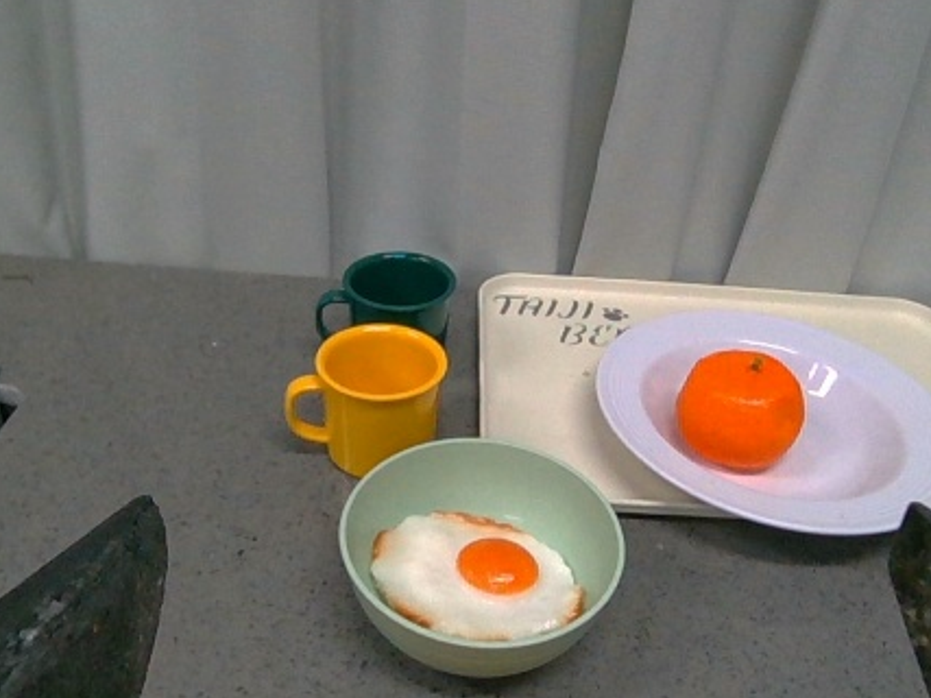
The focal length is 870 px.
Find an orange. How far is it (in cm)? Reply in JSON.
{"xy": [740, 406], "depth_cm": 50.7}
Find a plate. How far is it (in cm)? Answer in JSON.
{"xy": [875, 450], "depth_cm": 56.6}
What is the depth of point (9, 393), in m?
0.59
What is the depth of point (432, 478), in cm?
46.5
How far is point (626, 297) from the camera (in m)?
0.72
